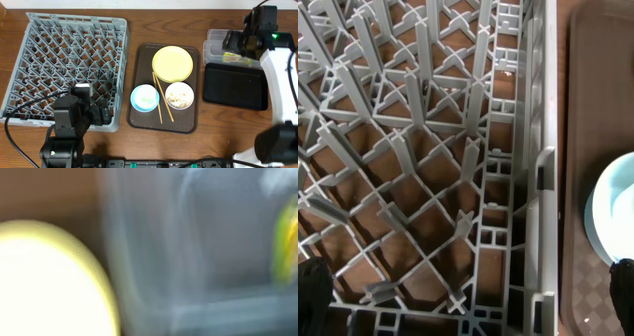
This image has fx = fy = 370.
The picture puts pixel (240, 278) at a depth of 0.282 m.
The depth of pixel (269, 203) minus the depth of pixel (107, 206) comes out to -0.054 m.
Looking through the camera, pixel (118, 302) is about 0.321 m away.
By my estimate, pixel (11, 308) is 0.354 m from the camera.
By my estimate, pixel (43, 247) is 0.335 m from the camera.
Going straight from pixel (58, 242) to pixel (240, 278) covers 0.158 m.
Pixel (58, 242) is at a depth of 0.332 m.
